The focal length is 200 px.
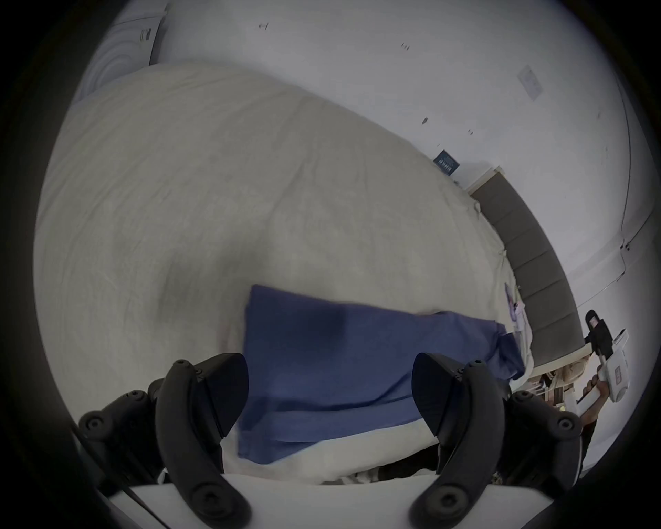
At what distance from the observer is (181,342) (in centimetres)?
12.0

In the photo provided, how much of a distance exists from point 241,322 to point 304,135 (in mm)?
380

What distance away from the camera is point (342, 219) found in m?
0.278

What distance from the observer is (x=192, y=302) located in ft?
0.459

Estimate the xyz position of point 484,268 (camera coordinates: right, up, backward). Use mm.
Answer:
(521, -11, -532)

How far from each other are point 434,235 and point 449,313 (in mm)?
203

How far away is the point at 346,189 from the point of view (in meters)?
0.320

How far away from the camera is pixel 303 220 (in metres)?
0.242

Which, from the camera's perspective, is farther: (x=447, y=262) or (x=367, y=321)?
(x=447, y=262)

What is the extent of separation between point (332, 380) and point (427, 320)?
0.571 feet

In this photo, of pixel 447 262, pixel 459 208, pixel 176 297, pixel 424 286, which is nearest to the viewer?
pixel 176 297

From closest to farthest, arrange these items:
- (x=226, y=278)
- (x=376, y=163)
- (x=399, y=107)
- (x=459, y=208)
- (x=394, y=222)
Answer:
1. (x=226, y=278)
2. (x=394, y=222)
3. (x=376, y=163)
4. (x=459, y=208)
5. (x=399, y=107)

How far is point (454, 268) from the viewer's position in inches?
15.86

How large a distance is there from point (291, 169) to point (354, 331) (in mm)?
248

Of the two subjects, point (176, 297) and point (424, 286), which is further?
point (424, 286)

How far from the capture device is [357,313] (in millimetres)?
212

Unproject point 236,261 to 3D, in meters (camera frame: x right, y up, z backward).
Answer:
(-0.092, 0.003, -0.176)

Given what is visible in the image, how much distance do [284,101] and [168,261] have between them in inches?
21.73

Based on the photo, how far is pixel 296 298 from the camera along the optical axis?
7.41 inches

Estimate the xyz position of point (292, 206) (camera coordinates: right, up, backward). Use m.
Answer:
(-0.050, 0.077, -0.244)

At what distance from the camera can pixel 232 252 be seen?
7.01 inches

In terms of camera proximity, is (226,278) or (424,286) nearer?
(226,278)

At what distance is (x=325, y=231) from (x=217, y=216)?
134 millimetres
